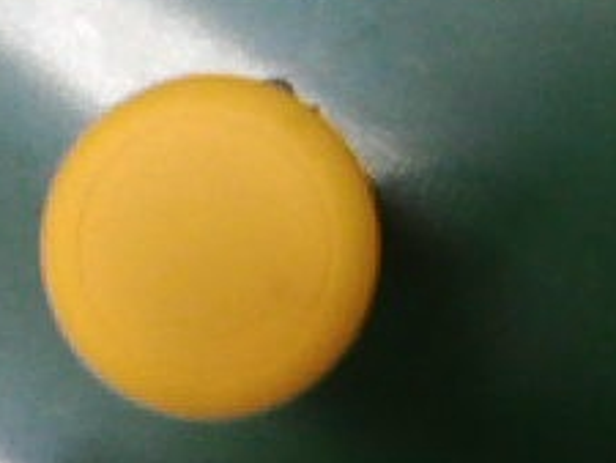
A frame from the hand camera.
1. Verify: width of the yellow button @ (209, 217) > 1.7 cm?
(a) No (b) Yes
b
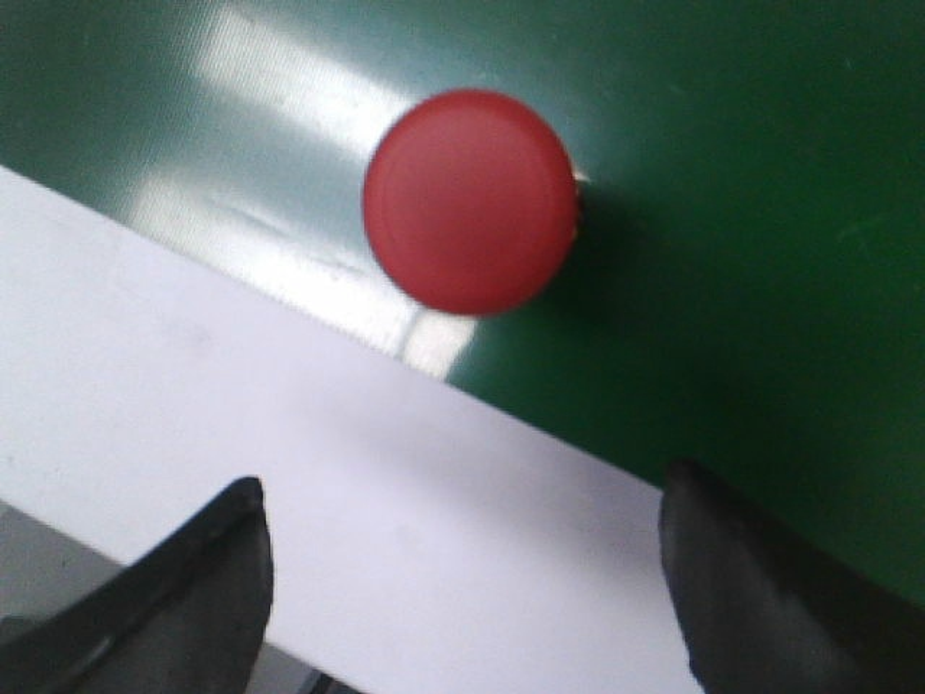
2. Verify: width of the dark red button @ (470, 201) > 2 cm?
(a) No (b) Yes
b
